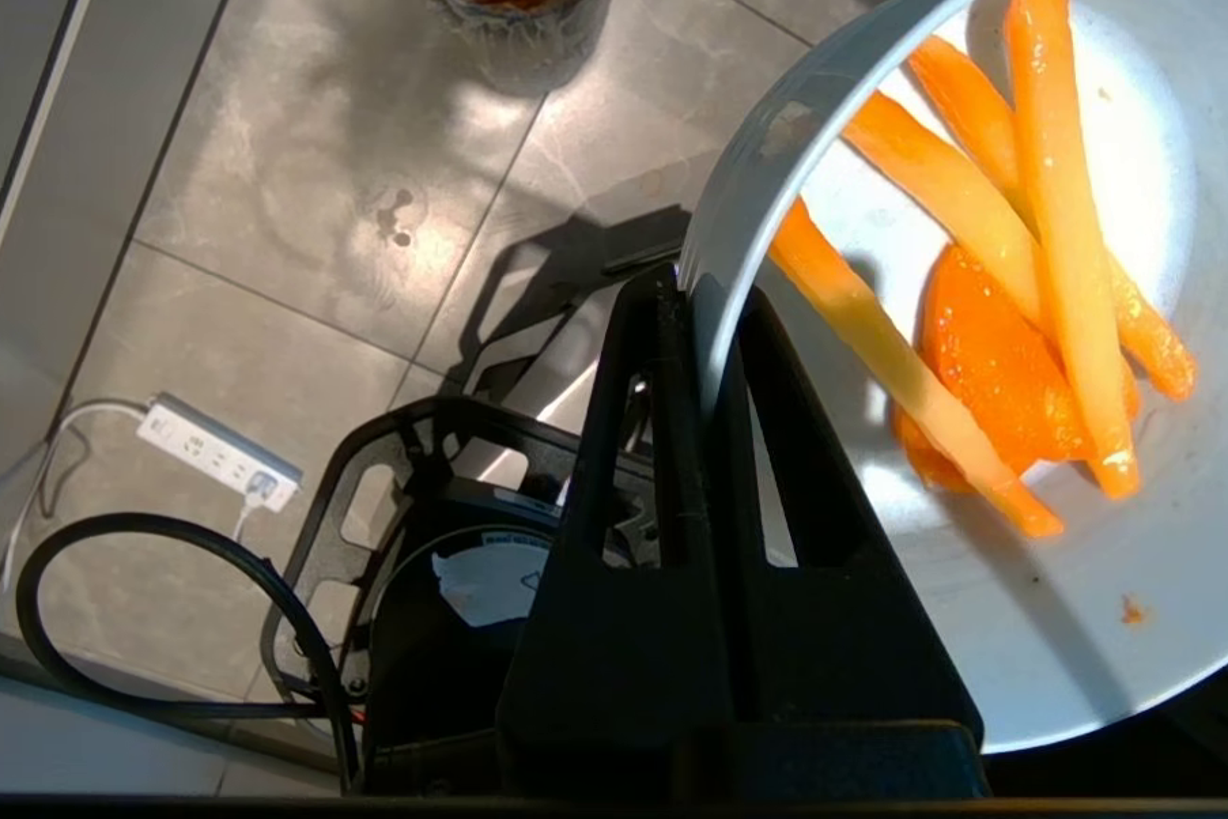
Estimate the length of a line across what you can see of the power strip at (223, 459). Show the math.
True size: about 20.9 cm
Edges: (147, 412), (288, 499)
Size in the image = sqrt((288 - 147)^2 + (499 - 412)^2) = 166 px
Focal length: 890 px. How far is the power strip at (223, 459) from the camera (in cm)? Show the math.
Distance from the camera = focal length * true size / size in the image = 890 * 20.9 / 166 = 112.1 cm
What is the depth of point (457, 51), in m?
1.057
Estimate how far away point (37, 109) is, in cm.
61.9
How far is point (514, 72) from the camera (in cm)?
94.7
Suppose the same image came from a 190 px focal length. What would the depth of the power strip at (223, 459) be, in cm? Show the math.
Distance from the camera = focal length * true size / size in the image = 190 * 20.9 / 166 = 23.9 cm
